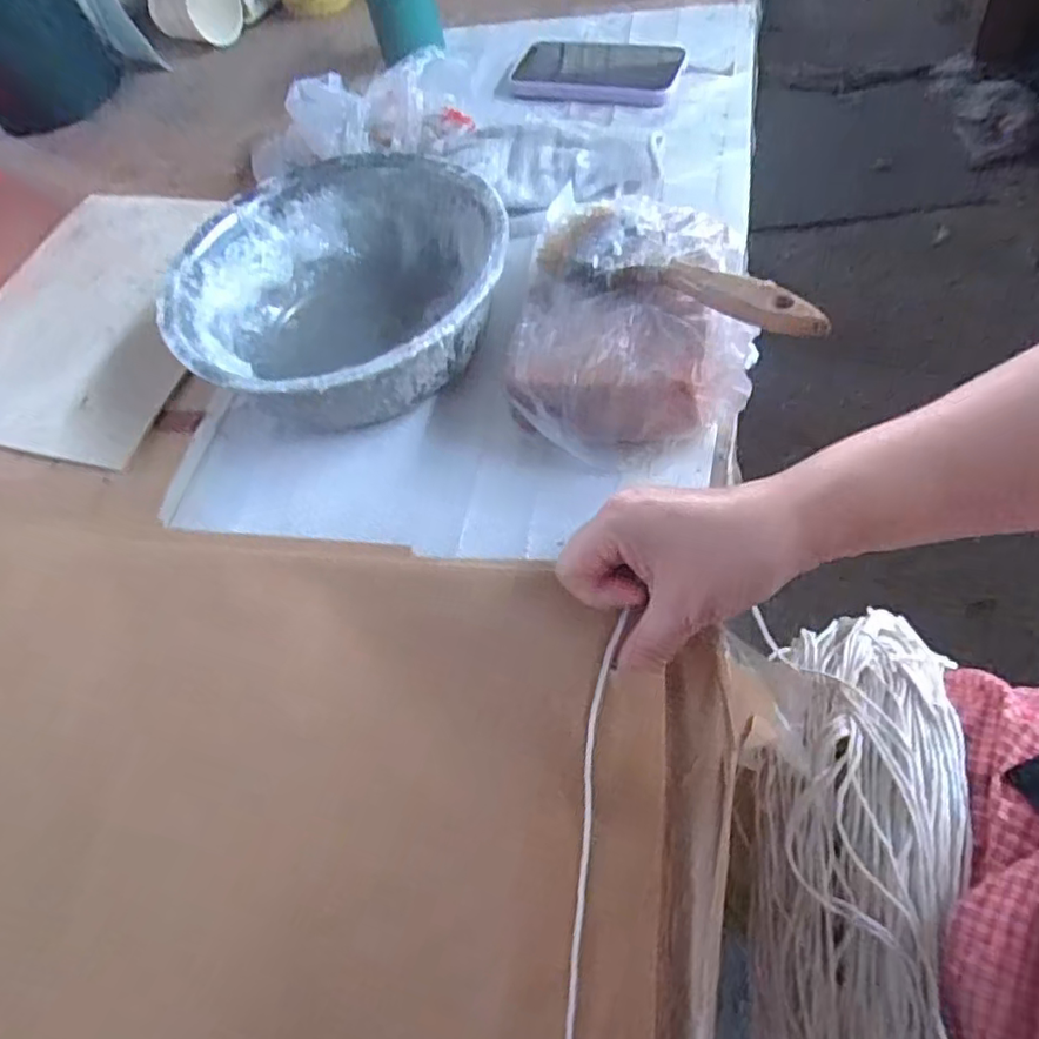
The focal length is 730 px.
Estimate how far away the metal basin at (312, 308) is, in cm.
48.0
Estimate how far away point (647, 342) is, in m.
0.397
